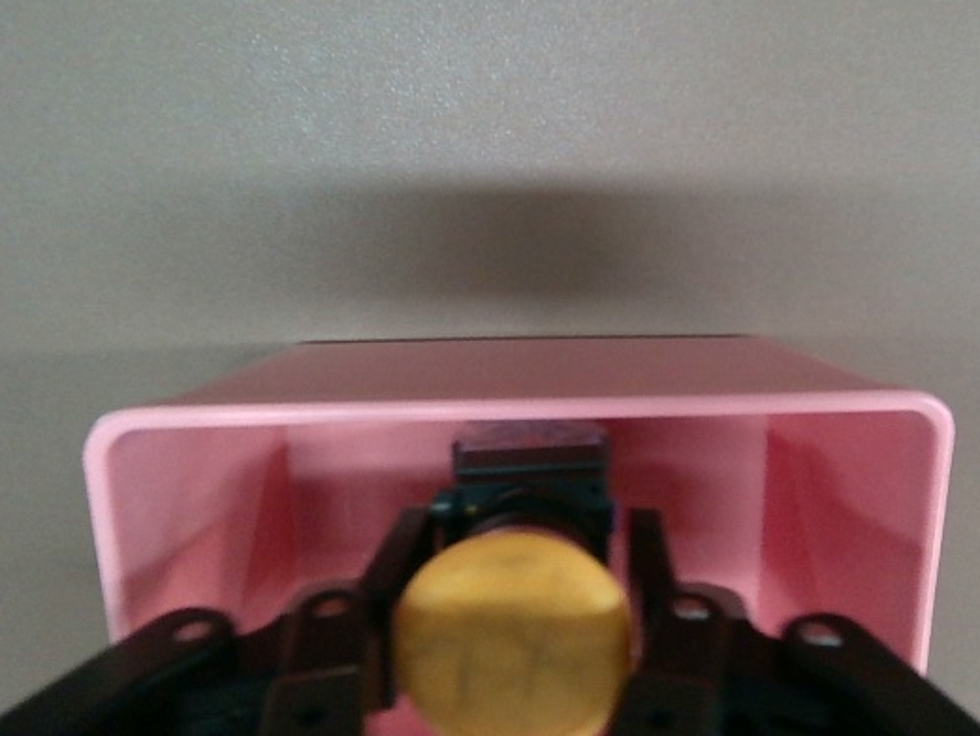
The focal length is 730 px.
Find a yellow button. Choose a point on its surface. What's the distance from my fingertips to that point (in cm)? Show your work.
Where the fingertips would meet: at (536, 552), depth ~ 16.4 cm
Yellow button: at (510, 622), depth ~ 11.4 cm
Forward = object depth - fingertip depth = 11.4 - 16.4 = -5.0 cm
Right of the fingertips ~ -0.1 cm
Down from the fingertips ~ -0.7 cm
Distance = sqrt(forward**2 + right**2 + down**2) = sqrt((-5.0)**2 + (-0.1)**2 + (-0.7)**2) = 5.0 cm
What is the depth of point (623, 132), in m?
0.183
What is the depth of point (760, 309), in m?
0.195
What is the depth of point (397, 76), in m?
0.176
